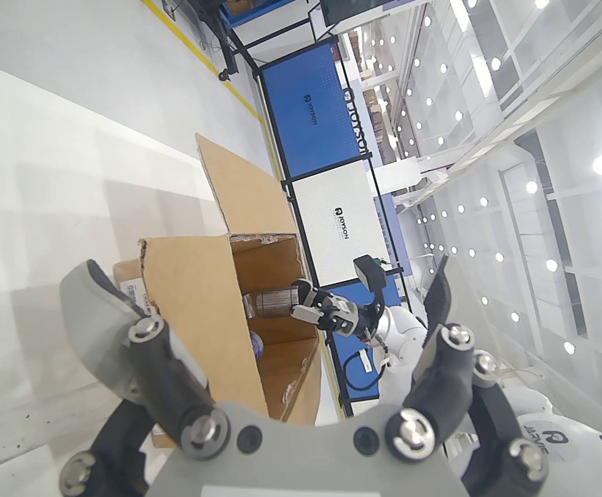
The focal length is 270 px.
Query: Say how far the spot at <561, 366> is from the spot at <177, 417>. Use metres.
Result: 6.56
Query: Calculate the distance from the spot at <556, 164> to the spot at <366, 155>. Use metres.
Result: 3.11
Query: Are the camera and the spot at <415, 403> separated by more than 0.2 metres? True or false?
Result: false
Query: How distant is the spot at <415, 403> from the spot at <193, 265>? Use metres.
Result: 0.20
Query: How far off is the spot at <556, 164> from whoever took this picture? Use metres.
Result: 3.76
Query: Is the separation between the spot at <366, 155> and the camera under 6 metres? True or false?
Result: true
